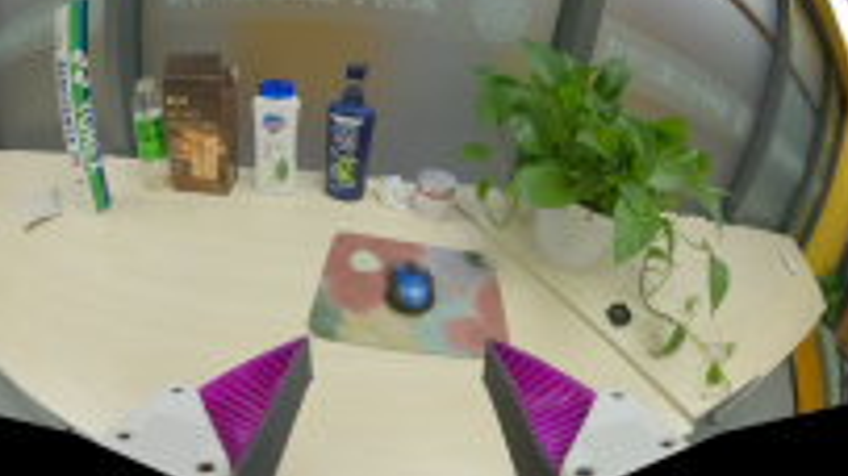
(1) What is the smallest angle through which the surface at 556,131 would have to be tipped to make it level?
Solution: 62°
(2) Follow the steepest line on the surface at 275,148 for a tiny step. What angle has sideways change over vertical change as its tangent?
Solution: 1°
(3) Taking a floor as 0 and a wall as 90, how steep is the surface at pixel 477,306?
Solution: 1°
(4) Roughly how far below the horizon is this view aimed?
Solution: 37°
